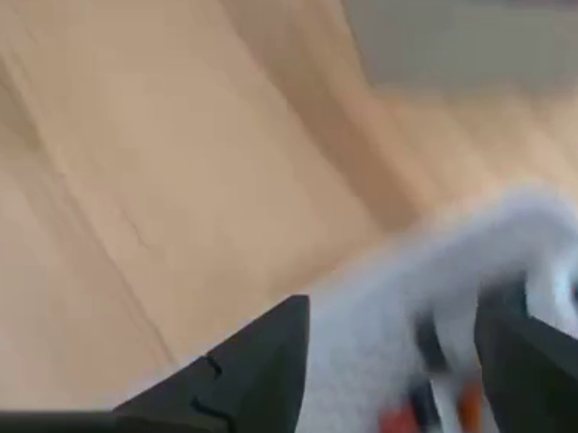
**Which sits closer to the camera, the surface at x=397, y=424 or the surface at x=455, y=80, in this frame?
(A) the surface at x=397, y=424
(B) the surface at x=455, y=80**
(A) the surface at x=397, y=424

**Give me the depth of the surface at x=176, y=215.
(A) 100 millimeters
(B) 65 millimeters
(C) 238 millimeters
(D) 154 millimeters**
(C) 238 millimeters

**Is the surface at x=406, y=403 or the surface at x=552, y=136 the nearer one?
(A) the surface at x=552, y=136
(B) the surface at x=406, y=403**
(B) the surface at x=406, y=403

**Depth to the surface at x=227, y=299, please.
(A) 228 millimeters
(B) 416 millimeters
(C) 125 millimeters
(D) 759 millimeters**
(A) 228 millimeters

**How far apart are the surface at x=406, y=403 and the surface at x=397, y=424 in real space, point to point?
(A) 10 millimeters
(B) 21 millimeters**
(A) 10 millimeters

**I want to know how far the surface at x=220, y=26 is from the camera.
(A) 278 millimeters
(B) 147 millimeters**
(A) 278 millimeters

